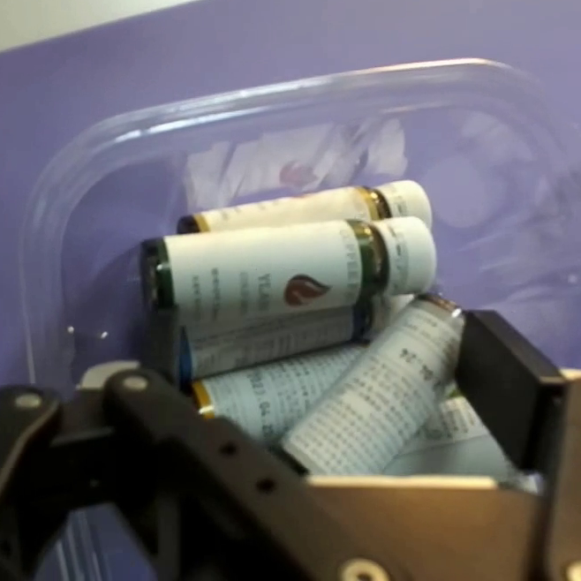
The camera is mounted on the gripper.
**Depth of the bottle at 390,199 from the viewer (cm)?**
19 cm.

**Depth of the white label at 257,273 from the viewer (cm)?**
16 cm.

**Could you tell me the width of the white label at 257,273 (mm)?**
22 mm.

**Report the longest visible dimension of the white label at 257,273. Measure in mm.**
49 mm.

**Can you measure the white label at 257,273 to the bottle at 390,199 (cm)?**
5 cm.

